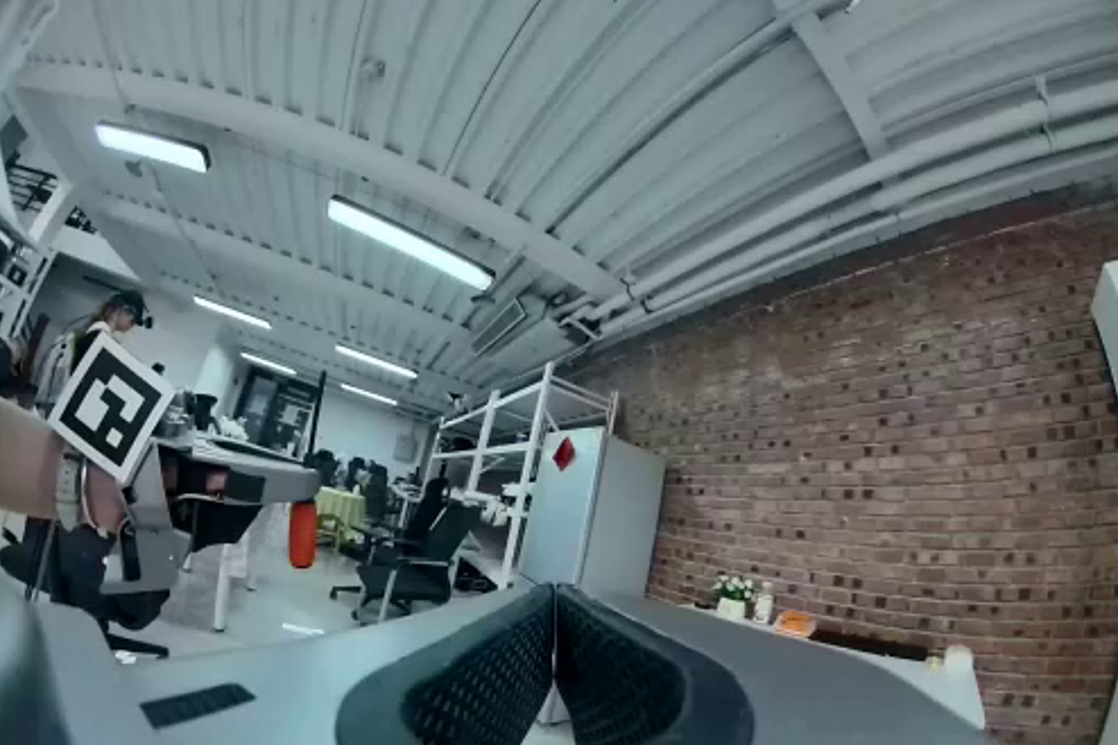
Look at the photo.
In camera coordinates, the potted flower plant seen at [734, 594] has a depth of one hundred thirty-three centimetres.
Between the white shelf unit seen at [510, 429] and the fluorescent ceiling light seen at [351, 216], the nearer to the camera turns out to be the fluorescent ceiling light.
